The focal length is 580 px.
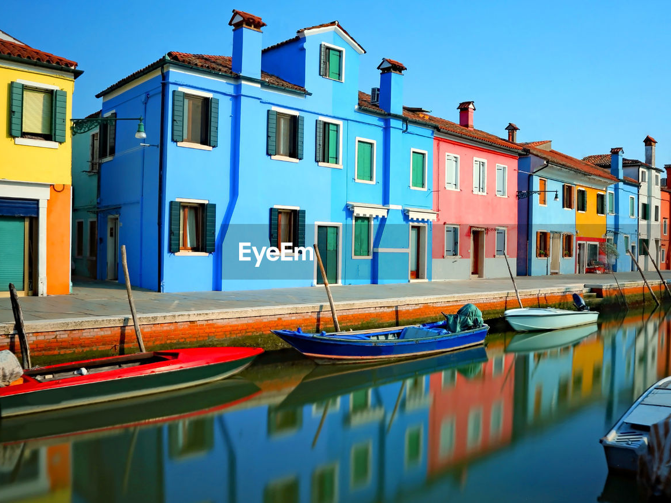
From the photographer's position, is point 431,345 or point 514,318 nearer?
point 431,345

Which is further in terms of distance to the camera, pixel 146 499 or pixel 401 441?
pixel 401 441

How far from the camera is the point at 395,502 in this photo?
241 inches

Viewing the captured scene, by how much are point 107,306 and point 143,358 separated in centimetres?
250

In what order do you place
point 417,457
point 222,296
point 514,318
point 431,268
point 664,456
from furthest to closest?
point 431,268
point 514,318
point 222,296
point 417,457
point 664,456

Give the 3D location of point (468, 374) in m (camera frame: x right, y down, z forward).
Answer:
(2.73, 2.53, 11.95)

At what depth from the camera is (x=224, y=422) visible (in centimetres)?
835

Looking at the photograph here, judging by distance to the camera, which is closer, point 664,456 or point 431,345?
point 664,456

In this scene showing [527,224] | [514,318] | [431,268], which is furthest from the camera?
[527,224]

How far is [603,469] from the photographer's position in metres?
6.95

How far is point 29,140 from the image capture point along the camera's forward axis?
42.0 ft

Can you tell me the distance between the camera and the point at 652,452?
5.81 metres

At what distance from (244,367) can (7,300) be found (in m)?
5.40

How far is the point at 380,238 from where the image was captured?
18.9 meters

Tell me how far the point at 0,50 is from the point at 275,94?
21.9 ft

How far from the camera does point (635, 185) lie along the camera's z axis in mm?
35902

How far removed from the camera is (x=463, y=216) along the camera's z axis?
73.3 ft

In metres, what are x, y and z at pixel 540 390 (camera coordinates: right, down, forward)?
(3.89, 2.65, 11.06)

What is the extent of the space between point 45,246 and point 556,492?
37.9ft

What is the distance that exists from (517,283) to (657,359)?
724 centimetres

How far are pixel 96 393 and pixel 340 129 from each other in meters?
11.7

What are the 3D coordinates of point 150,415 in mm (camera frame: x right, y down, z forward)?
(-2683, 2372, 8397)

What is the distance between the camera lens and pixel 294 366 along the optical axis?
37.9ft
